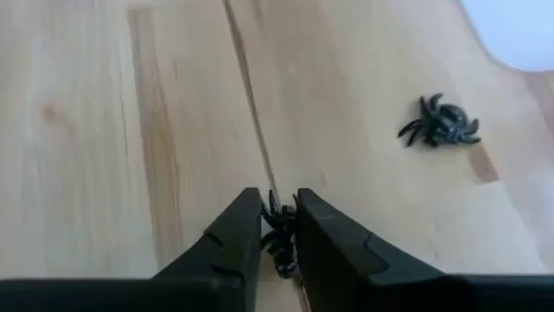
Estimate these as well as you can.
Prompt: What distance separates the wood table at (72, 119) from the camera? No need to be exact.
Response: 13 centimetres

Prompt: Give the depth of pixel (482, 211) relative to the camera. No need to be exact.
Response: 13 centimetres

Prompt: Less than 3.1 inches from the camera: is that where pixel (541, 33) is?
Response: no

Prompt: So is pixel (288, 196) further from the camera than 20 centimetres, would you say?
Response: no

